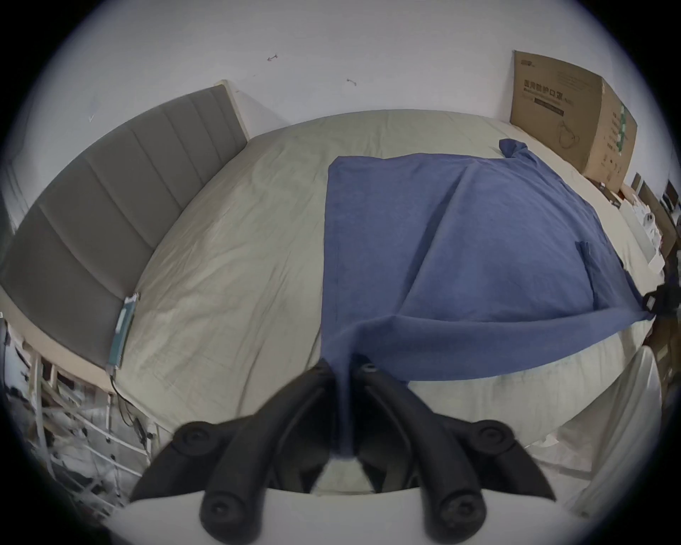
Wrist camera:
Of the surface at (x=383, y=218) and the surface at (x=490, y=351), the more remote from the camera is the surface at (x=383, y=218).
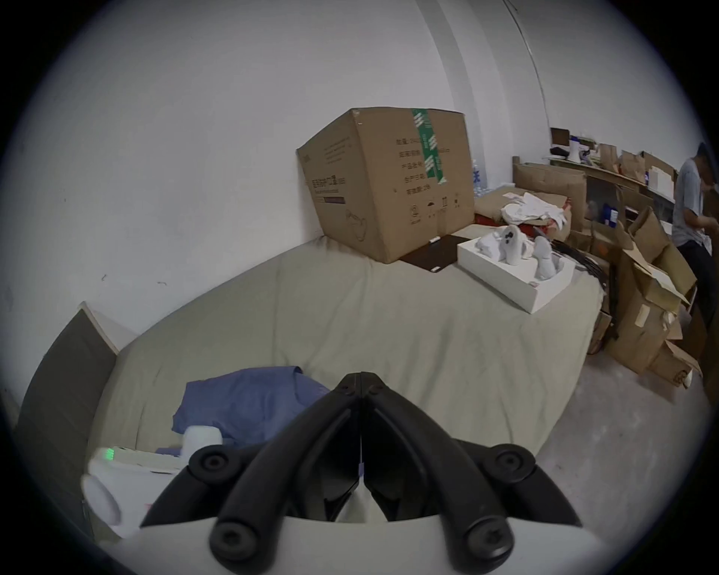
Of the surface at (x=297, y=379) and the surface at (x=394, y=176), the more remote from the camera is the surface at (x=394, y=176).
